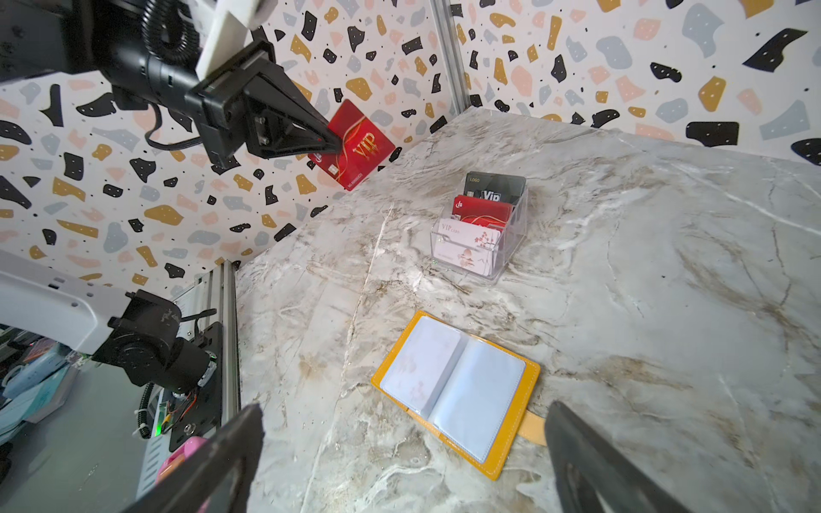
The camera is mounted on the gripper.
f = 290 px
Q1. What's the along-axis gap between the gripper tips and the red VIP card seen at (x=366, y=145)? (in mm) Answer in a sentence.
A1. The gripper's remaining advance to be level with the red VIP card seen at (x=366, y=145) is 214 mm.

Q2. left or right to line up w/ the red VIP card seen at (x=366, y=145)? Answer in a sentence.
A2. To reach the red VIP card seen at (x=366, y=145), the hand has to go left.

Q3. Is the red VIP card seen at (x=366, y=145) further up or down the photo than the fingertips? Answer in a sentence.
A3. The red VIP card seen at (x=366, y=145) is further up in the photo.

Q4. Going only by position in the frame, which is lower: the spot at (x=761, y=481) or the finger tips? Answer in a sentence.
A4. In the frame, the spot at (x=761, y=481) appears lower than the finger tips.

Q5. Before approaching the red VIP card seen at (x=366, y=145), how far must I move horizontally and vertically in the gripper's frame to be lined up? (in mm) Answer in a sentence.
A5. Aligning the claw with the red VIP card seen at (x=366, y=145) in the gripper's own frame takes 32 mm to the left and 52 mm up.

